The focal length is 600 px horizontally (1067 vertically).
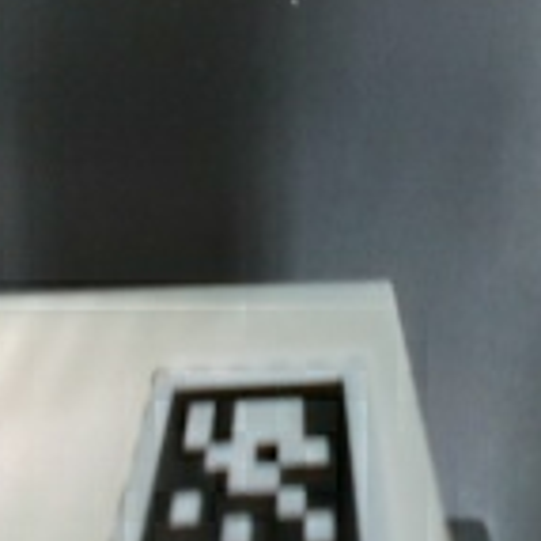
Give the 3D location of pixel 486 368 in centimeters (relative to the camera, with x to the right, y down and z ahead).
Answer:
(4.5, 1.2, 12.2)

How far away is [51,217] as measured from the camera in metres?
0.12

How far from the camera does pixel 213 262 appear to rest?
0.12 meters

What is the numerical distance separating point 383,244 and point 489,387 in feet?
0.10

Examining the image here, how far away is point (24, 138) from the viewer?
0.12m

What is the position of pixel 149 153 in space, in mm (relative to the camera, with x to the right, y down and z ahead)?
(-23, -13, 116)

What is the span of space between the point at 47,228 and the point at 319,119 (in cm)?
5.4

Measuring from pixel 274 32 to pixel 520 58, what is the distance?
0.05m

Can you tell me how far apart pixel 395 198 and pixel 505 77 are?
2.4 cm

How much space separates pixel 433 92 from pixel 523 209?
0.02 m

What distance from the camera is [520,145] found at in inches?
4.45

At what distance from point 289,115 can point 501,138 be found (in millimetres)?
41

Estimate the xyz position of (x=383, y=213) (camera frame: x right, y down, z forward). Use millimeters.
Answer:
(22, -6, 117)

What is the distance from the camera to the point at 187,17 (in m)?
0.11

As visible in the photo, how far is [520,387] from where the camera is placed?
0.403 feet

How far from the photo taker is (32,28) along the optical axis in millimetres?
113

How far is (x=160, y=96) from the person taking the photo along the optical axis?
0.11 metres

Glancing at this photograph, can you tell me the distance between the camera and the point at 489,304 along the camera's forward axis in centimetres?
12.0
